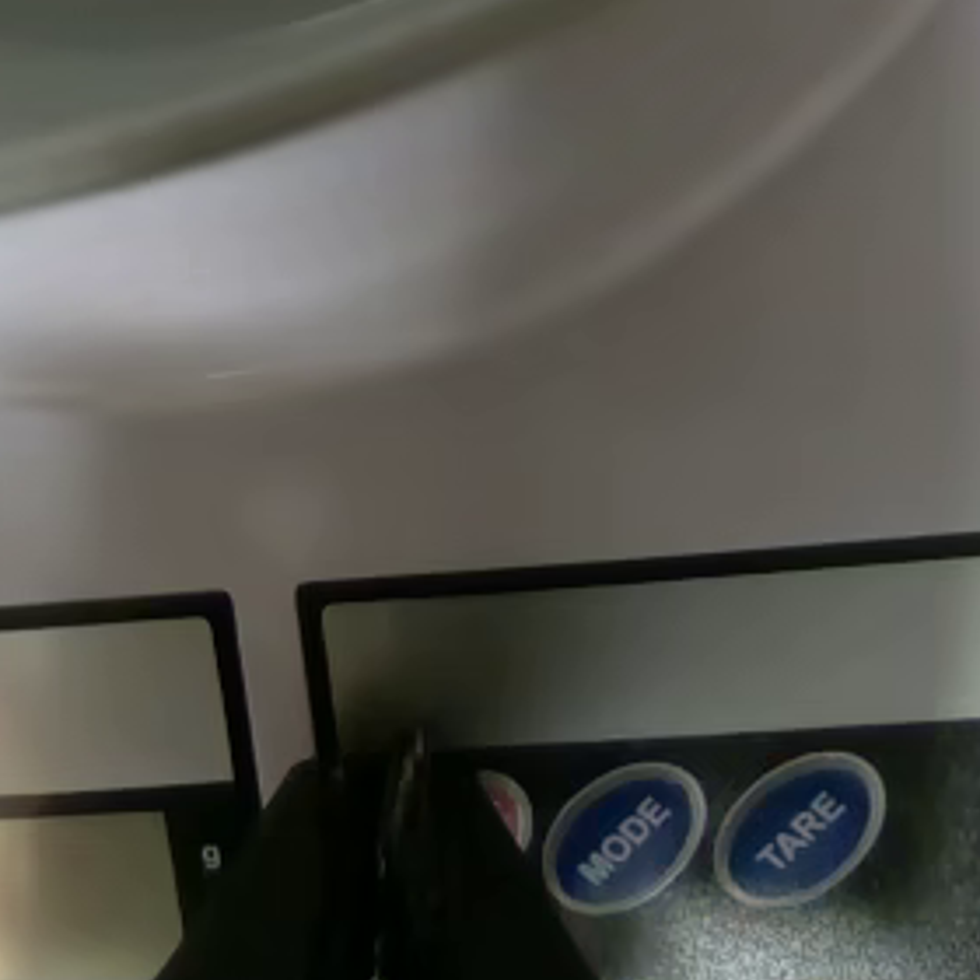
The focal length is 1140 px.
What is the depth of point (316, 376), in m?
0.090
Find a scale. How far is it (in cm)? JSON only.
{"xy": [761, 551], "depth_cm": 9.0}
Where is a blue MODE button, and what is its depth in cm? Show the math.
Position in the image: (628, 827)
Edge pixels: (579, 792), (668, 881)
Size in pixels = sqrt((668 - 579)^2 + (881 - 792)^2) = 126 px
Physical size ≈ 1.1 cm
Distance from the camera = focal length * physical size / size in pixels = 1140 * 1.1 / 126 = 10.0 cm
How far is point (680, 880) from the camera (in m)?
0.096
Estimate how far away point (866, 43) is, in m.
0.084
